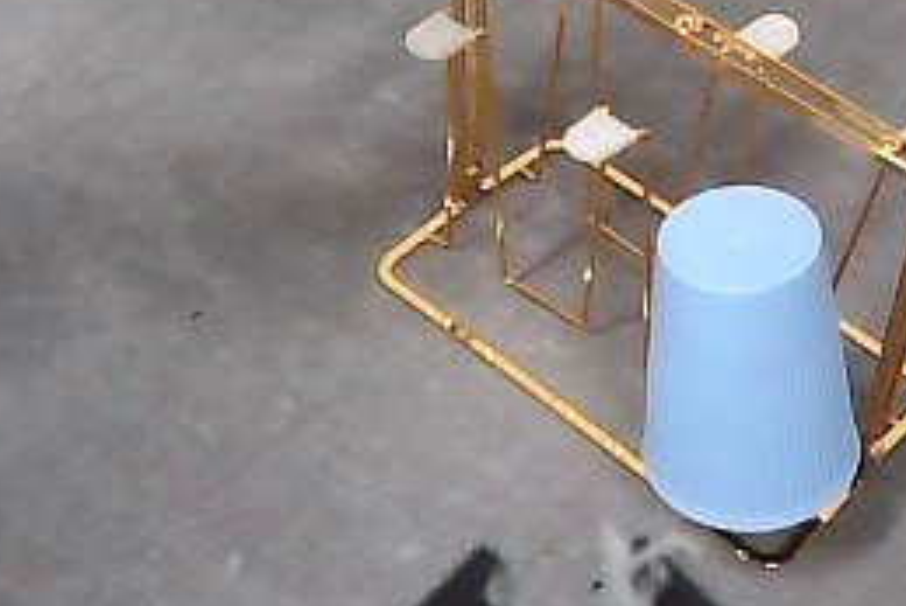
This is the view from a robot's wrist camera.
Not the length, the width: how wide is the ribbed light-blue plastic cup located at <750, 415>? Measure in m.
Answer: about 0.07 m
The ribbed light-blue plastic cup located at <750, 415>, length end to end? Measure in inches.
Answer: about 5 in
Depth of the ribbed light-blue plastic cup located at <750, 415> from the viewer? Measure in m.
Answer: about 0.54 m
